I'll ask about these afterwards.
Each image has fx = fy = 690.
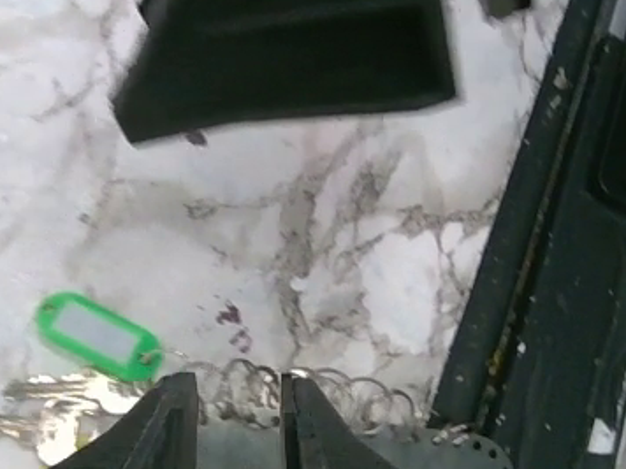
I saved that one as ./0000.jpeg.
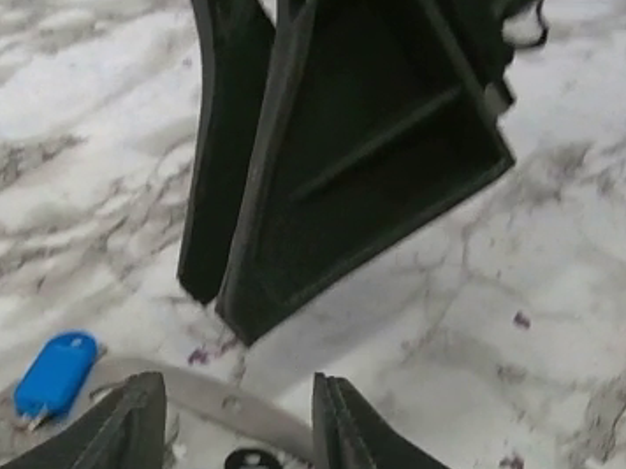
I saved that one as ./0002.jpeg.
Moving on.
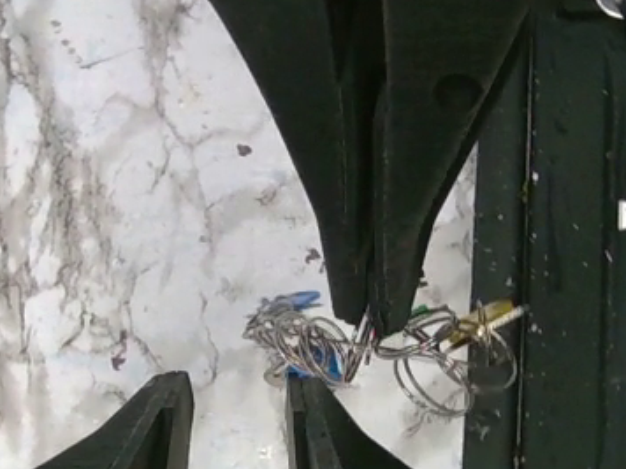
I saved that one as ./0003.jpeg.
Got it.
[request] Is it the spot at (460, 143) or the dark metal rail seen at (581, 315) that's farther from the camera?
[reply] the dark metal rail seen at (581, 315)
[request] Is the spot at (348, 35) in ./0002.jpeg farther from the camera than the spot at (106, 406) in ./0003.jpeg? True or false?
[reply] false
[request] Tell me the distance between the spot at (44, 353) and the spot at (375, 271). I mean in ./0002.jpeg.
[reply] 15.9 centimetres
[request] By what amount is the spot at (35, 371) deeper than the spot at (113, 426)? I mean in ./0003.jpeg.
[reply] 30.9 centimetres
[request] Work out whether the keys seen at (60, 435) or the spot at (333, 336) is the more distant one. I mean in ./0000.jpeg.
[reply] the spot at (333, 336)
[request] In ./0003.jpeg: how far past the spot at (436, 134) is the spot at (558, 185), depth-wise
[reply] 28.9 centimetres
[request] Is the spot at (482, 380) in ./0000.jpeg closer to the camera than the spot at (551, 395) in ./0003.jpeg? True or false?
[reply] true
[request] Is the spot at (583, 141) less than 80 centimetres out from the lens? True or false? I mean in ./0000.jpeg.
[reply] true
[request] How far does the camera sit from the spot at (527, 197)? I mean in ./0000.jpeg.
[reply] 35.4 centimetres
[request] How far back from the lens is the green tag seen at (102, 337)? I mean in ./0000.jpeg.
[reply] 25.2 centimetres
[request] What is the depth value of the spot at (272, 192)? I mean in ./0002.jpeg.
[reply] 17.0 centimetres
